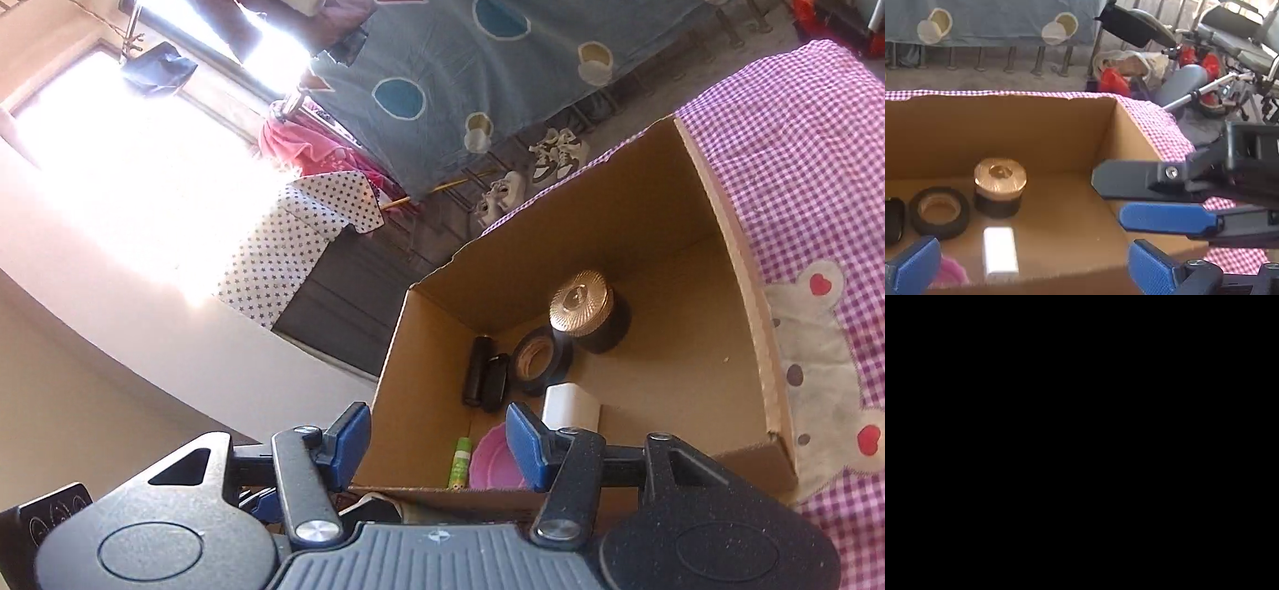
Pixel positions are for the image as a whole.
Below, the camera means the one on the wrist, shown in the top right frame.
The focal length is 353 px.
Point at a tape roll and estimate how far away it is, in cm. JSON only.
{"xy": [940, 212], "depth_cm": 34.9}
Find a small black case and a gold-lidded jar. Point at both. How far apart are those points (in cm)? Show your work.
Small black case: pixel (891, 222), depth ≈ 32.2 cm
Gold-lidded jar: pixel (1000, 186), depth ≈ 34.4 cm
Gap across the image ≈ 11.2 cm
Depth gap = 34.4 - 32.2 = 2.2 cm
Straight-line distance = √(gap across the image² + depth gap²) = √(11.2² + 2.2²) = 11.4 cm
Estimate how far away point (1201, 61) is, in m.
1.46
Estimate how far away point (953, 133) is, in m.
0.36
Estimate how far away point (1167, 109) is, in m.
1.03
